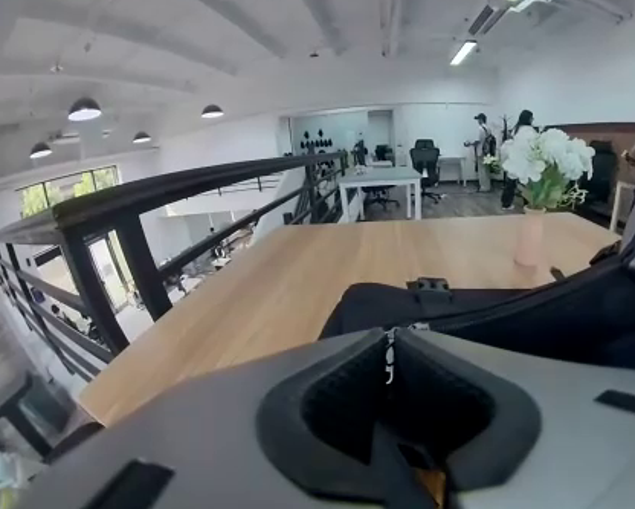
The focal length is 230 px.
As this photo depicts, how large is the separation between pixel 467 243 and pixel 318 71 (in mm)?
5770

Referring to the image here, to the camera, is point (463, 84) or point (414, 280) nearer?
point (414, 280)

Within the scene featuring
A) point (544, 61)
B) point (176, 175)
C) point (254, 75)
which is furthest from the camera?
point (254, 75)

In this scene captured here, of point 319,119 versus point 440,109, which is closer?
point 440,109

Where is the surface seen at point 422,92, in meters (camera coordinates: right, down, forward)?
(2.157, -3.620, 3.961)

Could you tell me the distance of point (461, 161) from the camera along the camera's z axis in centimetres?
415.5

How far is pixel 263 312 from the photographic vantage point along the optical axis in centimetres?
44.2

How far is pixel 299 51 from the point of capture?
162.34 inches

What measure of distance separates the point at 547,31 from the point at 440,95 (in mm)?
2608

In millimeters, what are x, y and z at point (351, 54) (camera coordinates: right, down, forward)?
(507, -4535, 4078)

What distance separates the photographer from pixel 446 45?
3.034 meters

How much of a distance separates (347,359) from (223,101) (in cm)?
664.4

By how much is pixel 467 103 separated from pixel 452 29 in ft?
5.538

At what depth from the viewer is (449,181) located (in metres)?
4.441

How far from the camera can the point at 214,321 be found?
17.43 inches

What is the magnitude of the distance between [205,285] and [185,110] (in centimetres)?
661.2

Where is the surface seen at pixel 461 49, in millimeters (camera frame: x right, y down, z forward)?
(2298, -3584, 2497)

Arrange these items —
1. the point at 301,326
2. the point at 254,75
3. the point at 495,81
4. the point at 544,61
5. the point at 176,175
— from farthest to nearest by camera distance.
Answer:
1. the point at 254,75
2. the point at 495,81
3. the point at 544,61
4. the point at 176,175
5. the point at 301,326

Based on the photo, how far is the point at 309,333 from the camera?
36.8cm

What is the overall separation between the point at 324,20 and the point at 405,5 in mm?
1449

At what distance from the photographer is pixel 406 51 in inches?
142.60

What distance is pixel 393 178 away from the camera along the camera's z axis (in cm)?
208.3

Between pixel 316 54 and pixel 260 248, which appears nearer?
pixel 260 248
